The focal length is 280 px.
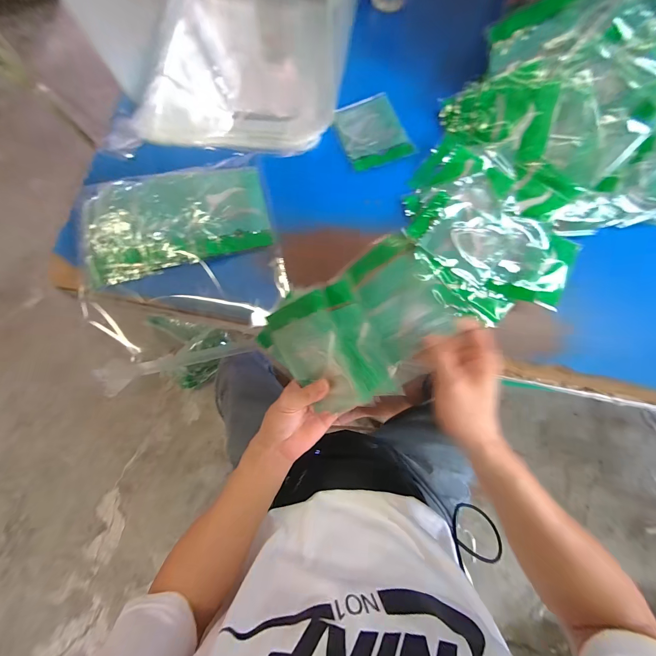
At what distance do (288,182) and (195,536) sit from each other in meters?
0.515

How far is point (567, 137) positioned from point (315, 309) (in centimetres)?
44.8

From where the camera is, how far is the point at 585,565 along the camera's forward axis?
28.0cm

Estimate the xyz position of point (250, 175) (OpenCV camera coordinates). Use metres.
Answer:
(-0.125, -0.244, 0.453)

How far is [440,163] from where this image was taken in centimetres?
45.5

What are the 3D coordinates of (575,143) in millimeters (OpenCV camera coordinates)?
(353, -263, 405)

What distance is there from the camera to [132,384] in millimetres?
1207

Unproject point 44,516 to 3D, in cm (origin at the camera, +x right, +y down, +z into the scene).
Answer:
(-115.3, 76.6, 115.1)

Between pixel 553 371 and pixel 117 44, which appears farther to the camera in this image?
pixel 117 44

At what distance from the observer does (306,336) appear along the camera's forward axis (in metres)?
0.320

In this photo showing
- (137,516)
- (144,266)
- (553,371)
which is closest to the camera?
(553,371)

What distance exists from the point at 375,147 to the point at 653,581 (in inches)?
61.64

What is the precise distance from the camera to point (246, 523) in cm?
36.5

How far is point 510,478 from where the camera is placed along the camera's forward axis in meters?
0.285

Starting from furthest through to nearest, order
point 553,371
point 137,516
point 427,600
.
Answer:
1. point 137,516
2. point 553,371
3. point 427,600

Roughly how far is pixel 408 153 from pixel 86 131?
3.752ft

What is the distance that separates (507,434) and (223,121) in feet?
4.344

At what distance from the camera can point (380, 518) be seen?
0.389 meters

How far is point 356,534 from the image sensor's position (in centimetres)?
37.1

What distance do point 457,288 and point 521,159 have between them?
232 millimetres

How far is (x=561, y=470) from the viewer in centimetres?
98.6

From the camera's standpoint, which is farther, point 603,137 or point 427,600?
point 603,137
